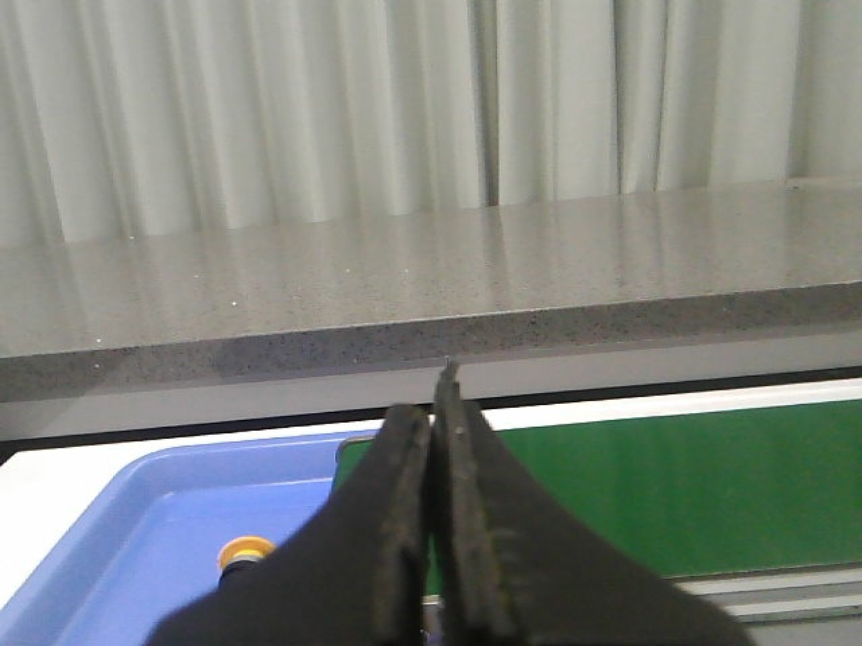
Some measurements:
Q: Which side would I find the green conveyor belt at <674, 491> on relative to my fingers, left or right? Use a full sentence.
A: The side of the gripper that the green conveyor belt at <674, 491> is on is the right.
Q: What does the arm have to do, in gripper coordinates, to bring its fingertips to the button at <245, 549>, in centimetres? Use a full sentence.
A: The fingertips will meet the button at <245, 549> after a gripper-frame move of 11.1 cm to the left, 21.8 cm down and 23.5 cm forward.
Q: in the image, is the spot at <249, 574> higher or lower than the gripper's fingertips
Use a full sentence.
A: In the image, the spot at <249, 574> appears lower than the gripper's fingertips.
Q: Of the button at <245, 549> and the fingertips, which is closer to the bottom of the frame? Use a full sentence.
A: The button at <245, 549> is nearer the bottom of the frame than the fingertips.
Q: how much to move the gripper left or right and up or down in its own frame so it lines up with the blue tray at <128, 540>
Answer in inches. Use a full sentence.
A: The in-plane displacement from the gripper axis to the blue tray at <128, 540> amounts to 8.3 in to the left and 10.2 in down.
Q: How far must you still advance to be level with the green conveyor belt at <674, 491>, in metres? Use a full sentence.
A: The gripper's remaining advance to be level with the green conveyor belt at <674, 491> is 0.204 m.
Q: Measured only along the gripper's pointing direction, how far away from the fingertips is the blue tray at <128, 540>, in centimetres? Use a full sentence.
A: To be level with the blue tray at <128, 540>, the gripper must still advance 29.2 cm.
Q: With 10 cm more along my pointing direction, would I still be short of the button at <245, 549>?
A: yes
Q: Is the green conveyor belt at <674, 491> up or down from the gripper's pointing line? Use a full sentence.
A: To aim directly at the green conveyor belt at <674, 491>, the end effector must shift, in its own frame, down.
